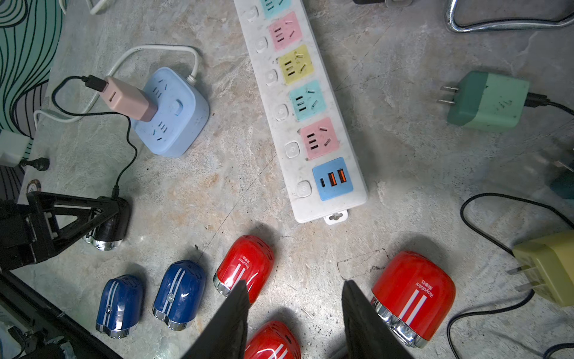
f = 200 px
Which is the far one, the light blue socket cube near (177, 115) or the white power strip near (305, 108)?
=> The light blue socket cube.
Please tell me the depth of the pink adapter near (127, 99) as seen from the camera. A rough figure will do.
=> 24 cm.
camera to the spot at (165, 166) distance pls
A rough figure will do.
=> 30 cm.
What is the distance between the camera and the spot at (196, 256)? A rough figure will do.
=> 28 cm.
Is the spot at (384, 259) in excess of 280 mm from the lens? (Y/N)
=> N.
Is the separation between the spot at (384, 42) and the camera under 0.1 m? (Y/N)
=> N.
